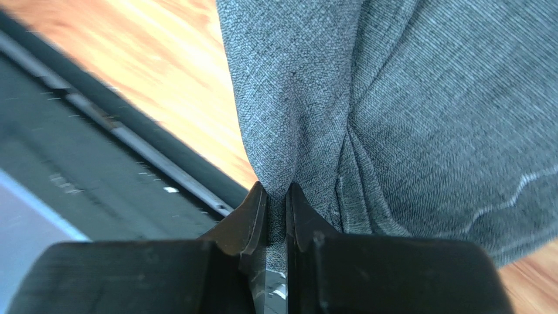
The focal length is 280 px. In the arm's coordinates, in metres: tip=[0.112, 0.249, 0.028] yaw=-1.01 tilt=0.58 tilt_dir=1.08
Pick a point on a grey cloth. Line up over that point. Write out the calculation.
Grey cloth: at (396, 92)
Going straight down, the gripper lands at: (283, 175)
Offset right in the picture ~ 0.054 m
Offset up in the picture ~ 0.050 m
Picture right, in the arm's axes = (cos(yaw), sin(yaw)) = (cos(-1.01), sin(-1.01)) = (0.532, -0.847)
Picture up, in the arm's axes = (-sin(yaw), cos(yaw)) = (0.847, 0.532)
Move = offset right * picture right + offset up * picture up = 0.054 * (0.532, -0.847) + 0.050 * (0.847, 0.532) = (0.071, -0.019) m
New position = tip + move = (0.112, 0.249) + (0.071, -0.019) = (0.183, 0.230) m
Distance to move = sqrt(0.071**2 + (-0.019)**2) = 0.073 m
Lined up to begin with (within 0.02 m)? 0.073 >= 0.02, so no
